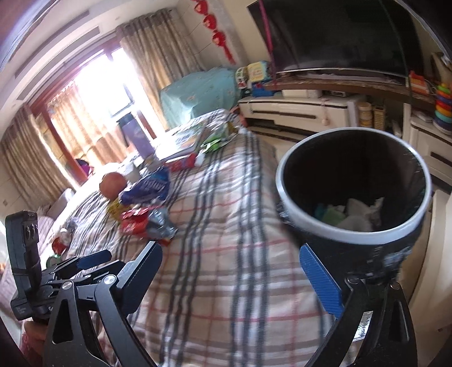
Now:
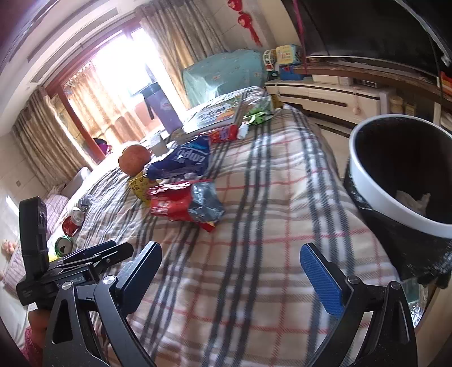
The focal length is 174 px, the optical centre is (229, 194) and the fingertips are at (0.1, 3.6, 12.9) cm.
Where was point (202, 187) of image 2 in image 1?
[162, 211]
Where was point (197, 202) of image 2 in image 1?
[158, 223]
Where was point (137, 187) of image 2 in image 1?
[114, 211]
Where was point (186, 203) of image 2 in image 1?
[144, 225]
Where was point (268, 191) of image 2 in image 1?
[211, 212]
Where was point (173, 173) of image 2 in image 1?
[141, 199]
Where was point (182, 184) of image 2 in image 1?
[144, 210]
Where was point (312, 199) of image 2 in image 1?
[241, 217]
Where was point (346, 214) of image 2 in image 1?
[265, 228]
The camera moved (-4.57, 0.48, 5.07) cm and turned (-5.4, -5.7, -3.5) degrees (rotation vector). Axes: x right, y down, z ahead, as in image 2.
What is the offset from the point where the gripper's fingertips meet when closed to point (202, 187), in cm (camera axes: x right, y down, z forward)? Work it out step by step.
In image 1: (162, 211)
Lens distortion: too large to triangulate
Depth by eye ≈ 16.2 cm
Right of the camera = (x − centre x) × depth ÷ focal length = (202 − 229) × 16.2 ÷ 174 = -2.5 cm
Down from the camera = (y − centre y) × depth ÷ focal length = (187 − 194) × 16.2 ÷ 174 = -0.7 cm
From the fingertips = (right, down, depth) − fingertips = (-2.5, -0.7, 16.2) − (0.1, 3.6, 12.9) = (-2.6, -4.3, 3.3) cm
Would closing now pinch that exact spot? no
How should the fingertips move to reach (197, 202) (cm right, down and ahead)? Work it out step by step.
In image 1: (158, 223)
Lens distortion: too large to triangulate
Depth by eye ≈ 15.3 cm
Right of the camera = (x − centre x) × depth ÷ focal length = (197 − 229) × 15.3 ÷ 174 = -2.8 cm
Down from the camera = (y − centre y) × depth ÷ focal length = (202 − 194) × 15.3 ÷ 174 = 0.7 cm
From the fingertips = (right, down, depth) − fingertips = (-2.8, 0.7, 15.3) − (0.1, 3.6, 12.9) = (-2.9, -2.9, 2.4) cm
Would closing now pinch that exact spot? no
